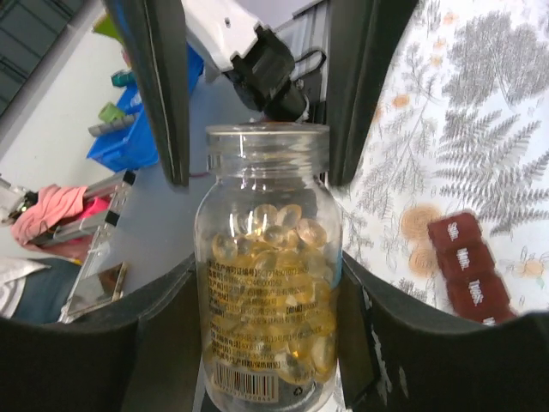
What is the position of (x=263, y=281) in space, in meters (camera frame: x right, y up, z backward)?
(-0.003, -0.020, -0.096)

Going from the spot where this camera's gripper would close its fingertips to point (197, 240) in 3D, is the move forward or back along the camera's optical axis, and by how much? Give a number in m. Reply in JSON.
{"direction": "back", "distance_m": 0.041}

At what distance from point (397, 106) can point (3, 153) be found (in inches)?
88.84

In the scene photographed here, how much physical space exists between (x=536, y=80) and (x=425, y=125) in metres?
0.11

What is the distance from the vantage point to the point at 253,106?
0.47 m

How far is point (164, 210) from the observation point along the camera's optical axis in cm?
64.1

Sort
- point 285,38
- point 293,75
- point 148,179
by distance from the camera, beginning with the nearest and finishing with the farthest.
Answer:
point 293,75 < point 285,38 < point 148,179

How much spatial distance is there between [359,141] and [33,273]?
1179 mm

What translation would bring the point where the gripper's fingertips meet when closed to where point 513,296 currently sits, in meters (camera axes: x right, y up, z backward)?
(0.187, -0.048, -0.110)

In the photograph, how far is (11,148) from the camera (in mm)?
1897

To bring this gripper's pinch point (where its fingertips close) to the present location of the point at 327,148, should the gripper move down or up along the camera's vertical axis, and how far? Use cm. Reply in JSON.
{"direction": "up", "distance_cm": 3.8}

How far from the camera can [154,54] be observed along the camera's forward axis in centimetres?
8.3

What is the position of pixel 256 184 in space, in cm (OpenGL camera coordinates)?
(-0.5, 0.7, -9.6)

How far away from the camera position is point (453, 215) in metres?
0.29

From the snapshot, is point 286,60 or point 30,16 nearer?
point 286,60

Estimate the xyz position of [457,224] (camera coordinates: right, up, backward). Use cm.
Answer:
(15.7, -1.3, -28.7)

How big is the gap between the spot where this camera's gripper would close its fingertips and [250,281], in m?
0.05

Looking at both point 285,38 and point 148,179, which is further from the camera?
point 148,179

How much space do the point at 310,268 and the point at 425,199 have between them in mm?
282

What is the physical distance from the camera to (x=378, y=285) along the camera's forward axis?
0.10 meters

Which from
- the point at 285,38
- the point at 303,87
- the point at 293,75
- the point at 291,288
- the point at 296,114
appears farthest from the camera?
the point at 285,38

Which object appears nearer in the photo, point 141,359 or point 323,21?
point 141,359

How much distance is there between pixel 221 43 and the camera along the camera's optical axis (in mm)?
391

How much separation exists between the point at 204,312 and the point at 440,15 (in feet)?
1.71

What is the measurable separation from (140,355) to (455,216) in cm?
29.1

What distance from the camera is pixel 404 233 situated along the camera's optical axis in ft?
1.10

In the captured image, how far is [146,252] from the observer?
1.989 feet
